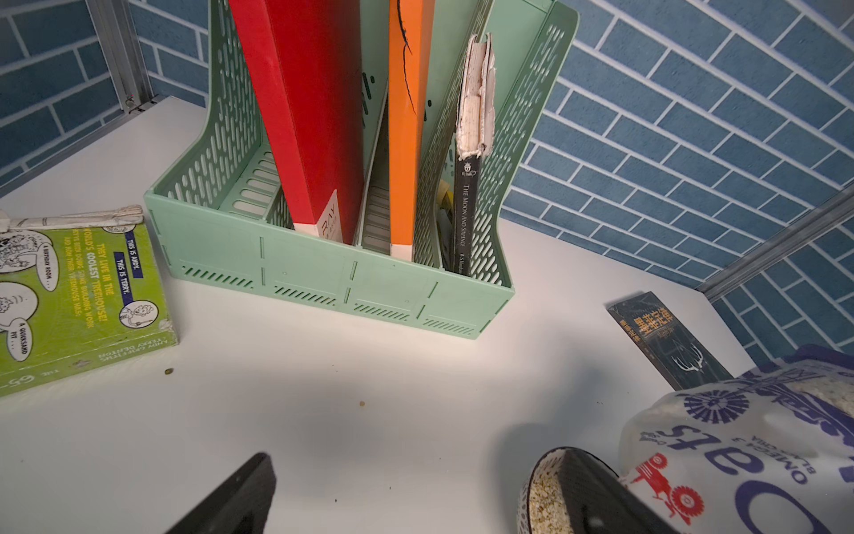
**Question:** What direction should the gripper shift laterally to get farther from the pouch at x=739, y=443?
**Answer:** left

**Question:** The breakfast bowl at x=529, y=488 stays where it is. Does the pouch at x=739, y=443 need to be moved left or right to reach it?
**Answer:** left

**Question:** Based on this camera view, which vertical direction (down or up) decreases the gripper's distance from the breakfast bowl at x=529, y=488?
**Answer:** down

